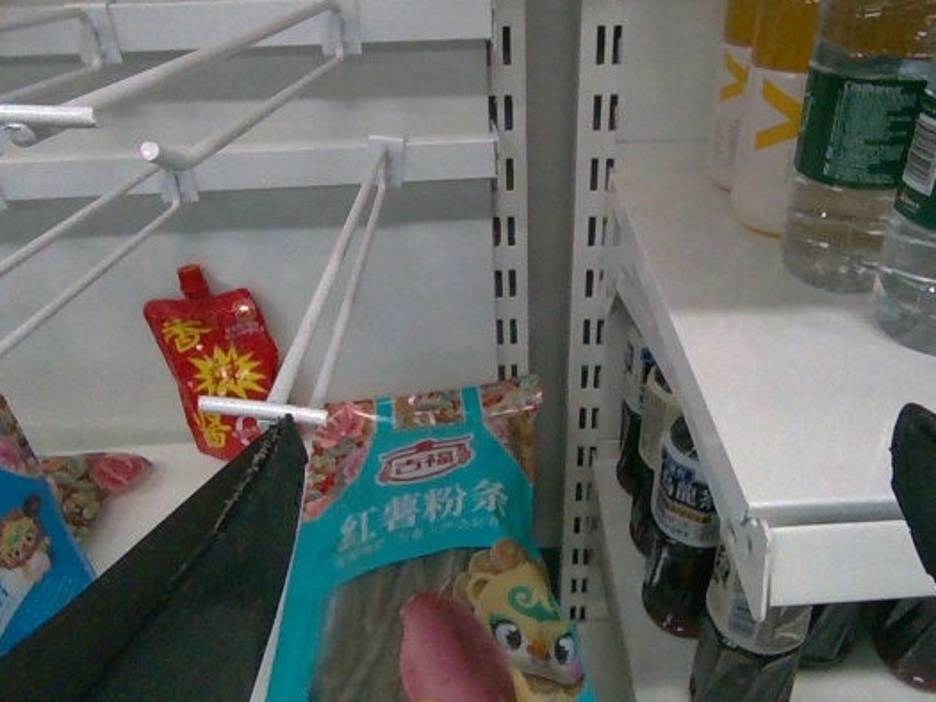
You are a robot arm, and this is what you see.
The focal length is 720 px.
Q: Along the gripper's pointing direction, would the teal snack packet at (419, 594) lie beyond a 160 millimeters advance? Return a boolean.
A: true
Q: What translation of the gripper, in its own frame, lands the fingertips on the dark cola bottle at (746, 656)? Answer in mm. No need to be exact. Use a full sentence.
A: Along the gripper's own axes, the dark cola bottle at (746, 656) is offset from the fingertips by 118 millimeters to the right, 327 millimeters down and 177 millimeters forward.
Q: Gripper vs the teal snack packet at (419, 594) in the camera picture: move up or move down to point straight at it? Use a full sentence.
A: In this camera frame, the fingers aim at the teal snack packet at (419, 594) once they move down.
Q: What's the sideways correction so the jaws line up with the teal snack packet at (419, 594)? Answer in mm. No need to be exact. Use a full sentence.
A: Compared with the fingertips, the teal snack packet at (419, 594) sits off to the side by 78 millimeters to the left.
